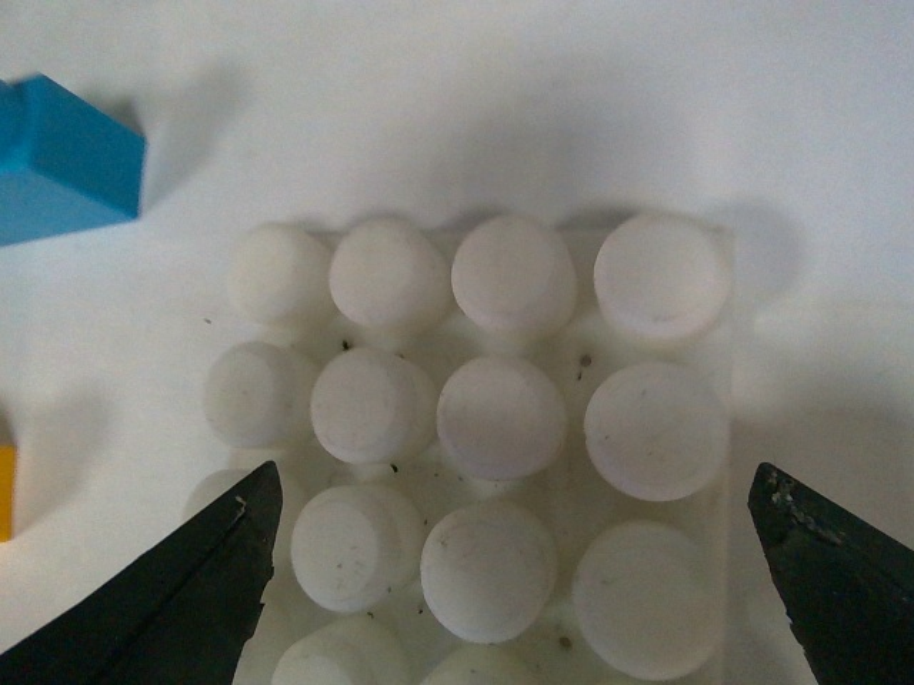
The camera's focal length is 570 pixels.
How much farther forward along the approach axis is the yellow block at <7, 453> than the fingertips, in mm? 76
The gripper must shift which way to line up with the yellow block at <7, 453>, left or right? left
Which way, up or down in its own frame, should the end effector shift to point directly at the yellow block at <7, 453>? down
